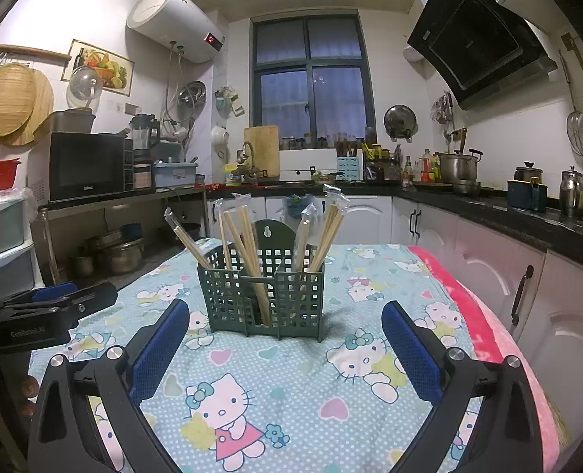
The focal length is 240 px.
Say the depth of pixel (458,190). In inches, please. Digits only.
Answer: 30.0
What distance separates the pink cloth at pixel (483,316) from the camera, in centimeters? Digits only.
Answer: 29.6
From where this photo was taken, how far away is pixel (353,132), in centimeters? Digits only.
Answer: 193.9
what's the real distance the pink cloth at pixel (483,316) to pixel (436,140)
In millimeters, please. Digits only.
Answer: 1838
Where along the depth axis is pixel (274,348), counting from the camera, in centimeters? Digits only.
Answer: 29.6
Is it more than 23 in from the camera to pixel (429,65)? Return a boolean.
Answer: true
